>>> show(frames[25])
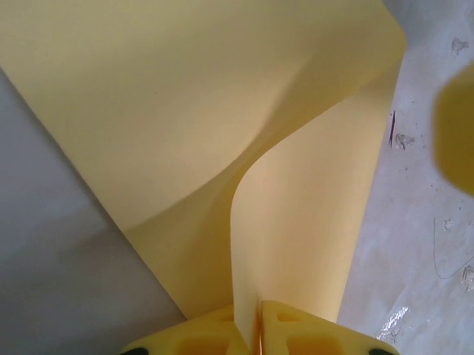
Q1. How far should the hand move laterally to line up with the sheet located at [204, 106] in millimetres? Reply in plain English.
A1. 13 mm to the left to line up with the sheet located at [204, 106].

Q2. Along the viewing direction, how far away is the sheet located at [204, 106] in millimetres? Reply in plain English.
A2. I'd say 78 mm.

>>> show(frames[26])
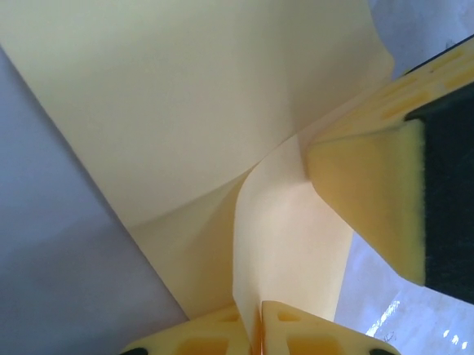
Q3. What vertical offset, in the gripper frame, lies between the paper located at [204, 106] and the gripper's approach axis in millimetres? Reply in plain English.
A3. About 58 mm up.

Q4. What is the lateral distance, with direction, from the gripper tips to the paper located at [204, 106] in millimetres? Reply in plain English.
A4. Close to 13 mm to the left.

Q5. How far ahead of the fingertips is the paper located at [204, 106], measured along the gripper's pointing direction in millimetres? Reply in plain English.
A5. Approx. 8 mm.

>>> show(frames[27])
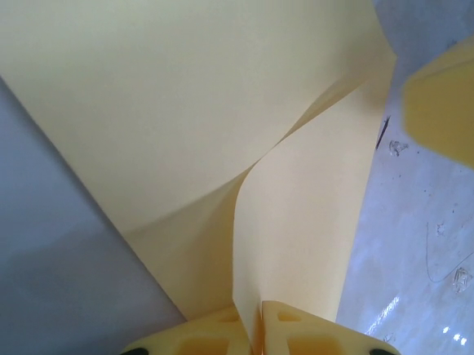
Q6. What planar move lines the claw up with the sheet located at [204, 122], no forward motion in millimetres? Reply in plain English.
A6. Shift 13 mm to the left and 55 mm up.

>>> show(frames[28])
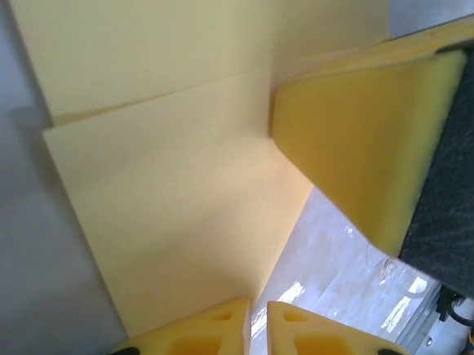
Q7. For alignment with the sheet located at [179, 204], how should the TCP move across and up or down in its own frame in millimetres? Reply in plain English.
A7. Go 16 mm to the left and 42 mm up.

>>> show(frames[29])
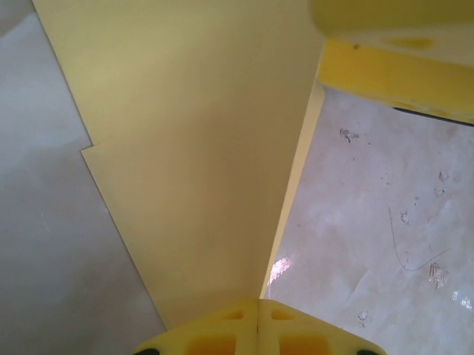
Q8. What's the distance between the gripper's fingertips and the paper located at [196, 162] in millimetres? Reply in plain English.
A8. Distance is 51 mm.

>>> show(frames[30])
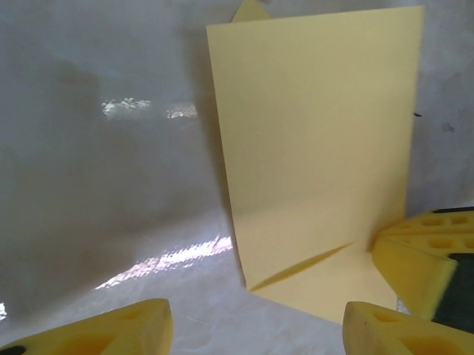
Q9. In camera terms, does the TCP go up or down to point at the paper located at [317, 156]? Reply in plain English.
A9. The answer is up.

